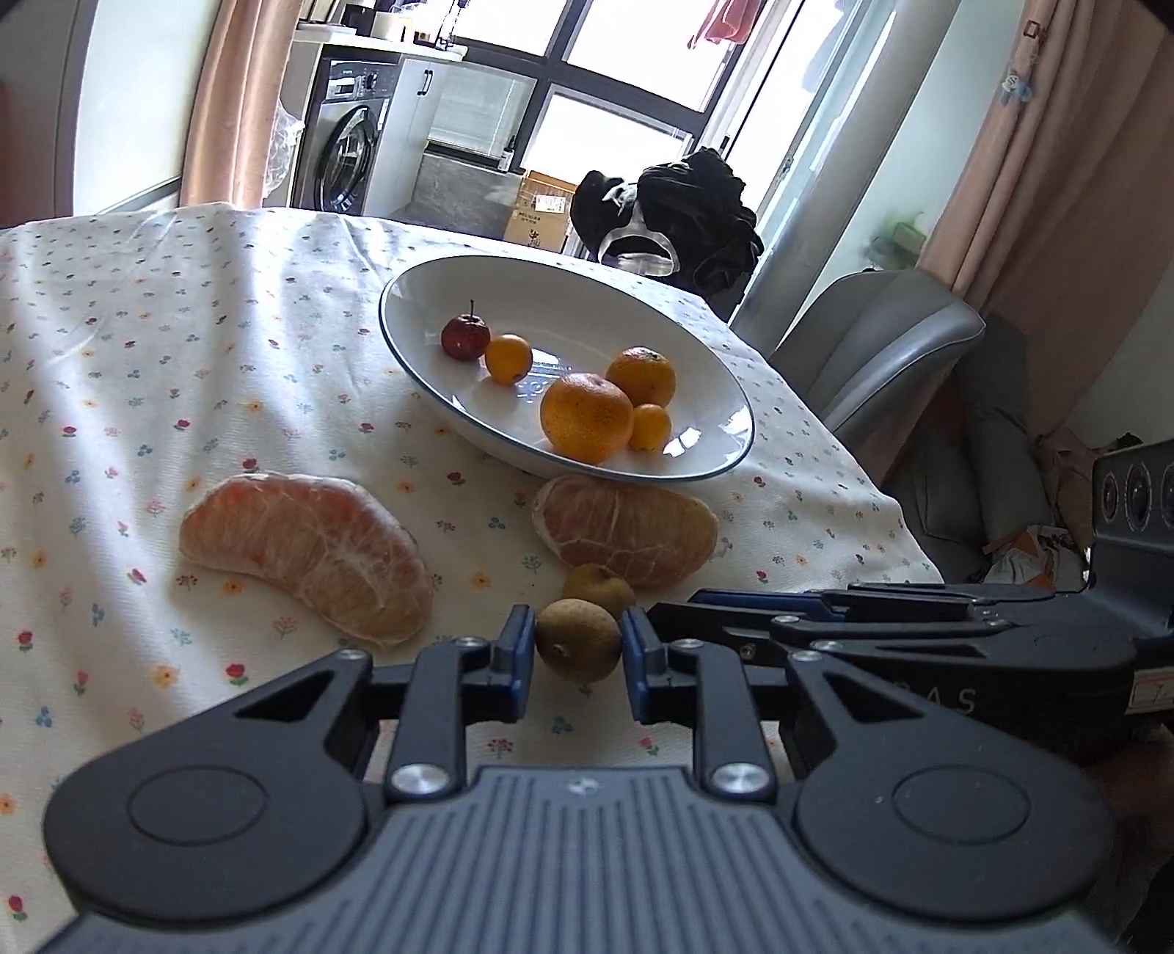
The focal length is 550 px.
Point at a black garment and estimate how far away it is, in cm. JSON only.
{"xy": [690, 200], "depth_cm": 107.7}
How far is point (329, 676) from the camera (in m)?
0.09
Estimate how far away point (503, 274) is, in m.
0.33
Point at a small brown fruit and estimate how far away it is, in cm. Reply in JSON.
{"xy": [577, 637], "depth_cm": 13.7}
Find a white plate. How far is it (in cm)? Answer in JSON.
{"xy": [577, 323], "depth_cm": 35.0}
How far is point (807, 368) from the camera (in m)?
1.20
